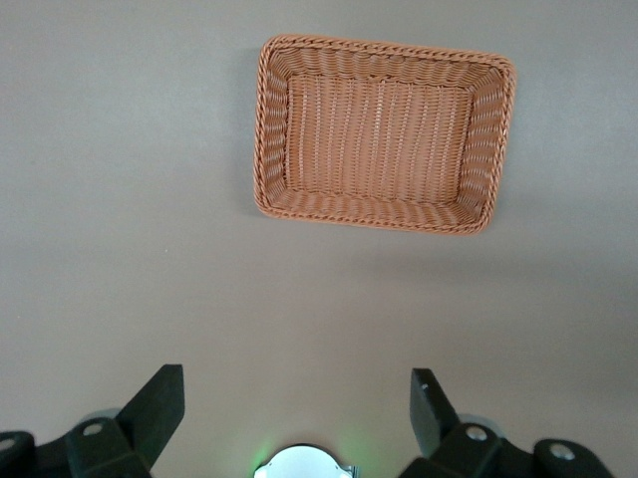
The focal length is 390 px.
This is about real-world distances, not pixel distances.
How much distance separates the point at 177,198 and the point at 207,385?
342mm

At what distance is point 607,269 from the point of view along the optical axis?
2.081ft

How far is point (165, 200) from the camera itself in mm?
620

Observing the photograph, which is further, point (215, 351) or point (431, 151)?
point (215, 351)

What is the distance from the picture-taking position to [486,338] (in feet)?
2.188

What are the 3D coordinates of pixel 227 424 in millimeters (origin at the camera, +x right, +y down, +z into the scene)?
(-177, 340, 719)

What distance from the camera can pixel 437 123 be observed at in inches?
22.84

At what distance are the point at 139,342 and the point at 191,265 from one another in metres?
0.178

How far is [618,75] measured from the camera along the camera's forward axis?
56.3 cm

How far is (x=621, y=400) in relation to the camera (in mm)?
692

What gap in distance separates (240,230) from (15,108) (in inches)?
15.33

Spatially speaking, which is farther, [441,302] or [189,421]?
[189,421]

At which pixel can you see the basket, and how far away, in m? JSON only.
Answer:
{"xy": [384, 215], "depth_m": 0.577}

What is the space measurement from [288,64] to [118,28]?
26.0cm

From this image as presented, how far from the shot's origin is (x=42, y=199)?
0.622 m

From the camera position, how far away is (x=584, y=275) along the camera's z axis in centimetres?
63.7

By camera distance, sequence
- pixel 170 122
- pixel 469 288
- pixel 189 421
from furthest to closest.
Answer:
pixel 189 421 → pixel 469 288 → pixel 170 122

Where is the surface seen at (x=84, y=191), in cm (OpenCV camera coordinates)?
(-38.4, -8.3, 61.9)
